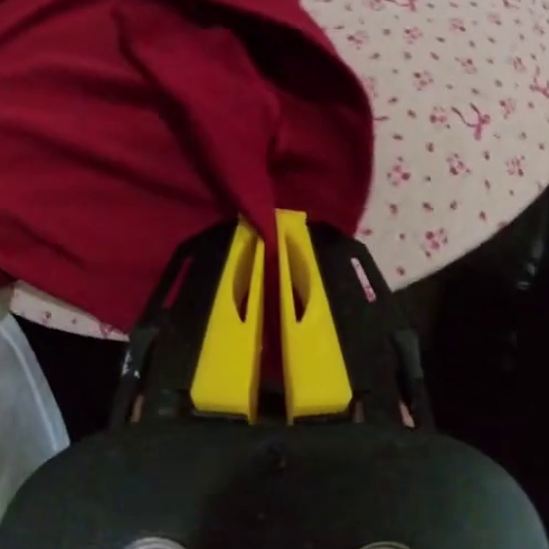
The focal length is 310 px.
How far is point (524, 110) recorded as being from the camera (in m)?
0.17

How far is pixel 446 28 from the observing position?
180mm

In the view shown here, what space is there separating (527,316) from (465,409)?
0.24 meters

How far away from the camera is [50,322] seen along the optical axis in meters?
0.22

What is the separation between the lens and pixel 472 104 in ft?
0.59

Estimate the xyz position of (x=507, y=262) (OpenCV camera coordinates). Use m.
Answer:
(0.509, -0.006, 0.577)

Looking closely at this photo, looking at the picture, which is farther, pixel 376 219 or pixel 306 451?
pixel 376 219

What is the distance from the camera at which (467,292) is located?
684mm

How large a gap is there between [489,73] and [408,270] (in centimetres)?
17.3

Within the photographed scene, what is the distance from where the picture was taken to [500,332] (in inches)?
20.36

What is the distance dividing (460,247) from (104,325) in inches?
9.96

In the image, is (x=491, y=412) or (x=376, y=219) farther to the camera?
(x=491, y=412)

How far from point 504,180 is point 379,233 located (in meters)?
0.10

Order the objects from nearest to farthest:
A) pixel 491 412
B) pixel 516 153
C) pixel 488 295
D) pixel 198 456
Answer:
1. pixel 198 456
2. pixel 516 153
3. pixel 491 412
4. pixel 488 295

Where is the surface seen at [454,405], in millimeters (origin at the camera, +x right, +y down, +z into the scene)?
(404, 312, 624)

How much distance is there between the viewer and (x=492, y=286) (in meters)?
0.60

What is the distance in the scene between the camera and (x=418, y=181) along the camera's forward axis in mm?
187

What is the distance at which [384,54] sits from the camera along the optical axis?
0.615 feet

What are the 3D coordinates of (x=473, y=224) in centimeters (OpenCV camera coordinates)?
(13.3, -2.9, 18.2)

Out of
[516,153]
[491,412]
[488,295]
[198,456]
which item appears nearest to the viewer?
[198,456]

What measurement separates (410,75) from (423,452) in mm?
235

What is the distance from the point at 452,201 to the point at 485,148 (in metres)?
0.05

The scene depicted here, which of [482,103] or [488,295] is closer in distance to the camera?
[482,103]
